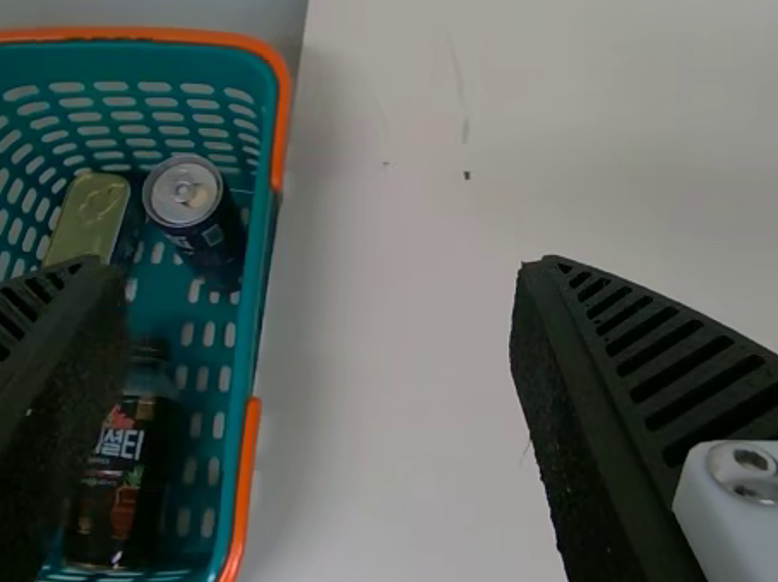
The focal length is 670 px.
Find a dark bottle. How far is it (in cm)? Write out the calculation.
Location: (112, 531)
Edges: (105, 568), (145, 339)
Apparent span = √((145 − 105)² + (568 − 339)²) = 232 px
Real span ≈ 15.9 cm
Depth = focal length × real span ÷ apparent span = 670 × 15.9 ÷ 232 = 45.9 cm
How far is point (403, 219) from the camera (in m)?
0.459
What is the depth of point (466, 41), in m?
0.517
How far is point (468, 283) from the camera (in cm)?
44.0
